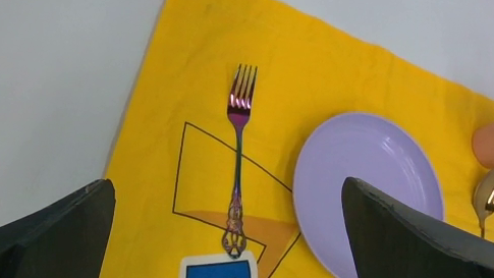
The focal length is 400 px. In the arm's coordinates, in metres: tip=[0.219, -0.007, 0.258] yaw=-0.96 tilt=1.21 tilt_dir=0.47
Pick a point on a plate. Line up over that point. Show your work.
Plate: at (358, 145)
Spot straight below the gripper: (139, 235)
Offset right in the image ≈ 0.248 m
Offset up in the image ≈ 0.110 m
Image right, in the arm's axes = (cos(yaw), sin(yaw)) = (cos(-0.96), sin(-0.96)) = (0.574, -0.819)
Image up, in the arm's axes = (-sin(yaw), cos(yaw)) = (0.819, 0.574)
Move = offset right * image right + offset up * image up = 0.248 * (0.574, -0.819) + 0.110 * (0.819, 0.574) = (0.232, -0.140) m
Goal = tip + move = (0.219, -0.007) + (0.232, -0.140) = (0.451, -0.147) m
Length of the move = sqrt(0.232^2 + (-0.140)^2) = 0.271 m
Lined up already (within 0.02 m)? 0.271 >= 0.02, so no
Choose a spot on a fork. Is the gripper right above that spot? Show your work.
Fork: at (240, 101)
Spot straight below the gripper: (139, 235)
Offset right in the image ≈ 0.099 m
Offset up in the image ≈ 0.145 m
Image right, in the arm's axes = (cos(yaw), sin(yaw)) = (cos(-0.96), sin(-0.96)) = (0.574, -0.819)
Image up, in the arm's axes = (-sin(yaw), cos(yaw)) = (0.819, 0.574)
Move = offset right * image right + offset up * image up = 0.099 * (0.574, -0.819) + 0.145 * (0.819, 0.574) = (0.176, 0.002) m
Goal = tip + move = (0.219, -0.007) + (0.176, 0.002) = (0.395, -0.005) m
Length of the move = sqrt(0.176^2 + 0.002^2) = 0.176 m
Lined up (within 0.02 m)? 0.176 >= 0.02, so no
